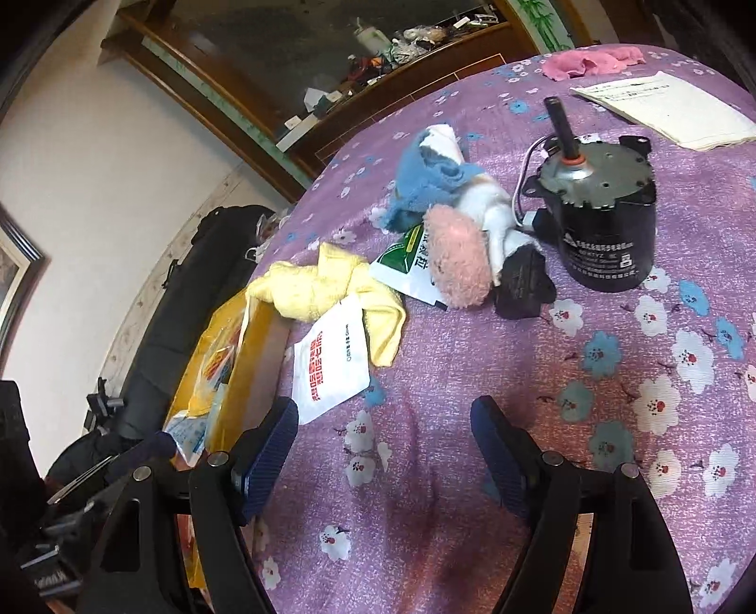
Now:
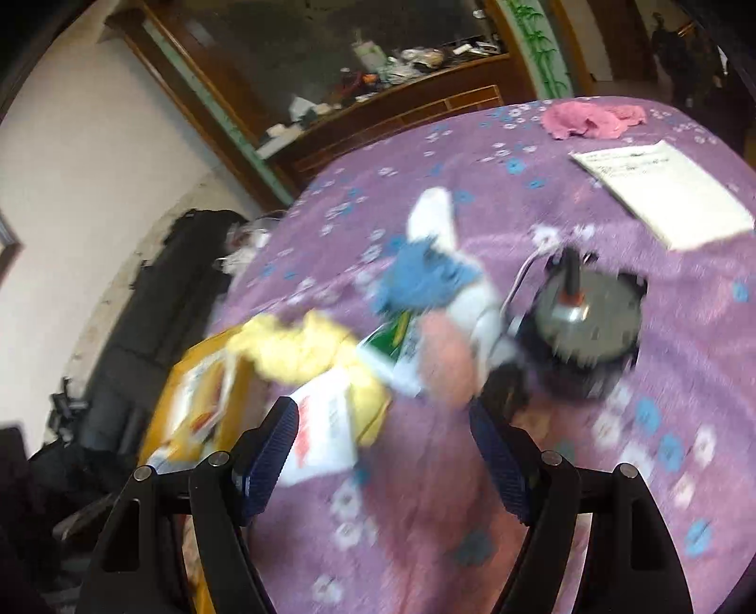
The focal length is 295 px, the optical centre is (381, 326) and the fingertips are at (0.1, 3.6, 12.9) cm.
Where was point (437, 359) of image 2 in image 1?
[447, 246]
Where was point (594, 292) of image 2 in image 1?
[597, 156]
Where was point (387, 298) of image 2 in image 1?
[395, 209]
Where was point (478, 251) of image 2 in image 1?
[488, 169]
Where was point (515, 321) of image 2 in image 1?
[529, 215]
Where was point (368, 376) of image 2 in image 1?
[381, 297]
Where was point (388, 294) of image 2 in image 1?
[396, 206]
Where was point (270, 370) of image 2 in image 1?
[287, 306]
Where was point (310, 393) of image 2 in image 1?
[324, 327]
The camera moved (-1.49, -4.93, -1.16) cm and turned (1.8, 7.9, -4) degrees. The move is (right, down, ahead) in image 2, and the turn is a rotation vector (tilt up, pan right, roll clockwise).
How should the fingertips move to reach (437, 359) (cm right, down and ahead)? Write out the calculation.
Match in image 1: (447, 246)
Lens distortion: small
Corrected for the turn = (447, 246) rotated by (-1.8, -7.9, 4) degrees = (410, 261)
Parallax in y = 261 - 359 = -98 px
Pixels from centre = 261 - 326 = -65 px
Depth = (focal length * move down - pixels from centre * move ahead) / parallax = (295 * (-4.93) - (-65) * (-1.16)) / (-98) = (-1454.35 - 75.4) / (-98) = -1529.75 / (-98) = 15.6 cm
Right of the camera = (x - centre x) * depth / focal length = (437 - 381) * 15.6 / 295 = 3.0 cm
Down from the camera = (y - centre y) * depth / focal length = (359 - 326) * 15.6 / 295 = 1.7 cm
From the fingertips = (right, down, depth) - fingertips = (3.0, 1.7, 15.6) - (0.1, 3.6, 12.9) = (2.9, -1.9, 2.7) cm
Is that point where the fingertips would close? no
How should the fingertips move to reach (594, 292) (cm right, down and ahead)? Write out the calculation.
Match in image 1: (597, 156)
Lens distortion: too large to triangulate
Depth: about 11.2 cm
Right of the camera: about 10.0 cm
Down from the camera: about -1.6 cm
From the fingertips = (right, down, depth) - fingertips = (10.0, -1.6, 11.2) - (0.1, 3.6, 12.9) = (9.9, -5.2, -1.7) cm
Is that point where the fingertips would close? no
